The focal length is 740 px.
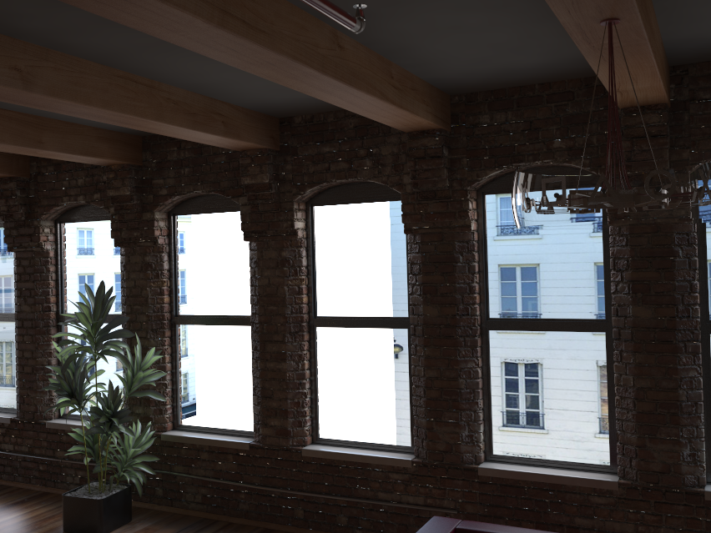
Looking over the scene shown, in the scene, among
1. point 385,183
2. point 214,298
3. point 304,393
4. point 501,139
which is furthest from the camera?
point 214,298

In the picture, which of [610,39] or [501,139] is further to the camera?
[501,139]

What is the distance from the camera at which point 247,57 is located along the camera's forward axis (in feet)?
10.8

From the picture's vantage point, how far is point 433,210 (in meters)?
5.47

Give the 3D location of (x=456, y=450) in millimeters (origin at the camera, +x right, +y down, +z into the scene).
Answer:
(741, 1343, 5469)

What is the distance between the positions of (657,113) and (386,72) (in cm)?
173

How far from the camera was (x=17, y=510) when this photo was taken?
22.2 ft

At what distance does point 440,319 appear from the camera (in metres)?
5.51

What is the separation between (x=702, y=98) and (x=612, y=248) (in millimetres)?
1100

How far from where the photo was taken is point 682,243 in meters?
4.81

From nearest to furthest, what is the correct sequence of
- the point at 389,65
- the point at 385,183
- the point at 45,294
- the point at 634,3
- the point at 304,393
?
the point at 634,3 → the point at 389,65 → the point at 385,183 → the point at 304,393 → the point at 45,294

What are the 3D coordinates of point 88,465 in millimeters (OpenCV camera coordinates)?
(-2542, 1892, 7043)

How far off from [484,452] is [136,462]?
3080mm

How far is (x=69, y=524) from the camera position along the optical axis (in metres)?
6.15

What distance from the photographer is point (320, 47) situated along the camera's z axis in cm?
360

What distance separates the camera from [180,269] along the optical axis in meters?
6.80

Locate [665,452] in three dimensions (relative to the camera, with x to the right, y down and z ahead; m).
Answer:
(2.00, 1.20, 4.86)

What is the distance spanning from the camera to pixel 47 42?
3.82m

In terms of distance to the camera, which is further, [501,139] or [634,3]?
[501,139]

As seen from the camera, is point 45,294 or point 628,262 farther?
point 45,294

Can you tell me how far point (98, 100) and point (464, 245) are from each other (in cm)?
272

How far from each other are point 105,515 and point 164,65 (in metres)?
3.79

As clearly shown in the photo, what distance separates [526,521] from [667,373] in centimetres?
143
